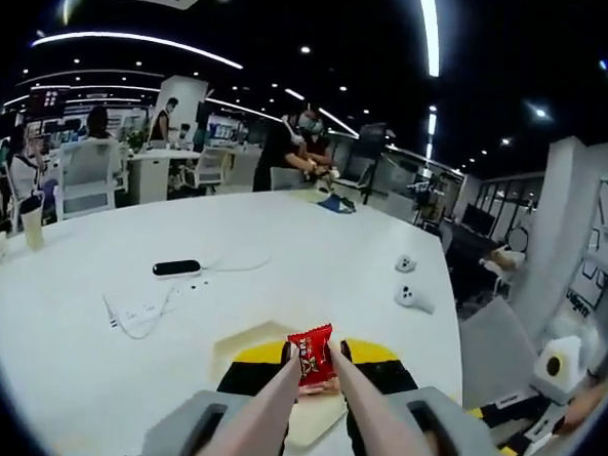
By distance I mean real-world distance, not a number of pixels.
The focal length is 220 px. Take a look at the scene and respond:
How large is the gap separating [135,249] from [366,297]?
2.082ft

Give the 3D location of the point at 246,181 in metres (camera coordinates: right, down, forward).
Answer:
(-1.260, -1.018, 4.583)

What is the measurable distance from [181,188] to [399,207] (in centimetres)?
445.1

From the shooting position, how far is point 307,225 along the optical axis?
94.8 cm

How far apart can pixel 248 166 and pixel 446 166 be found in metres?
4.920

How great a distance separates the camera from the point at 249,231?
750mm

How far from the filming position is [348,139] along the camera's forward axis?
16.678 ft

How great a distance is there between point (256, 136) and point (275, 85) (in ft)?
4.613

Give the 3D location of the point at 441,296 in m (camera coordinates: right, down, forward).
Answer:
(0.481, 0.236, 0.623)

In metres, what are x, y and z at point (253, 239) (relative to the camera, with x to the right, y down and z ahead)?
(-0.165, 0.036, 0.699)

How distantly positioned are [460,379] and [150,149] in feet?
12.502

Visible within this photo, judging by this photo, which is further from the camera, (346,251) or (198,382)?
(346,251)

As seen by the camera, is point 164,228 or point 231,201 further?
point 231,201

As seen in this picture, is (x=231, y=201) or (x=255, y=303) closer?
(x=255, y=303)

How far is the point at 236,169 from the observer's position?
169.48 inches

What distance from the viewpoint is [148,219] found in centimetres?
61.8

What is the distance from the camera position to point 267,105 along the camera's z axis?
16.053ft

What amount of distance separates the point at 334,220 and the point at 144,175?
2282 millimetres

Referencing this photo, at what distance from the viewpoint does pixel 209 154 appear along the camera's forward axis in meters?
2.603

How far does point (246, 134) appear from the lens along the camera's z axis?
493.2cm

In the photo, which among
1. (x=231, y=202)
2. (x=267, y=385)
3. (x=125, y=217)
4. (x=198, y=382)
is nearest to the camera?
(x=267, y=385)

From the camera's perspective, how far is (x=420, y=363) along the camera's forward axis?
1.097ft

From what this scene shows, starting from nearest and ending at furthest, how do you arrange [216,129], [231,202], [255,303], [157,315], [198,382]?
1. [198,382]
2. [157,315]
3. [255,303]
4. [231,202]
5. [216,129]
